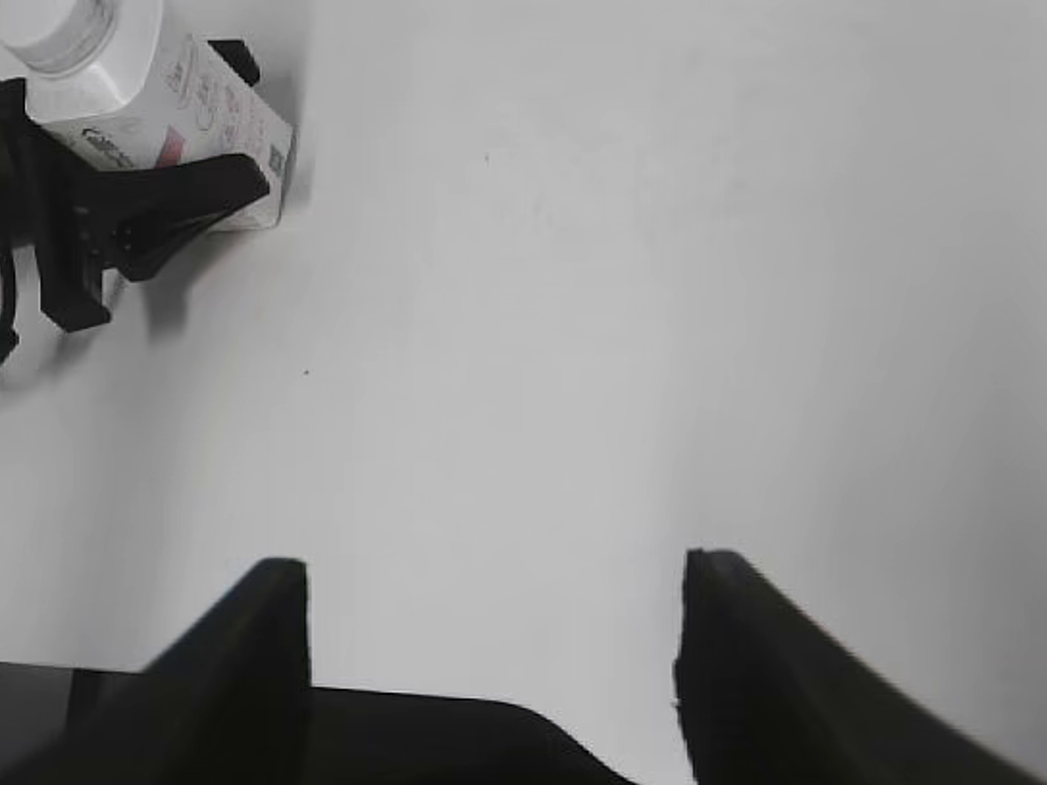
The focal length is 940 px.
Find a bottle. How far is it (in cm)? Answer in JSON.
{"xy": [126, 87], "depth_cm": 34.8}
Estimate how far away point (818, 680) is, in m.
0.09
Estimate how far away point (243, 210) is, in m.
0.41
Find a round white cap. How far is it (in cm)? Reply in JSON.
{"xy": [52, 37], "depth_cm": 33.5}
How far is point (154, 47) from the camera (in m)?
0.35
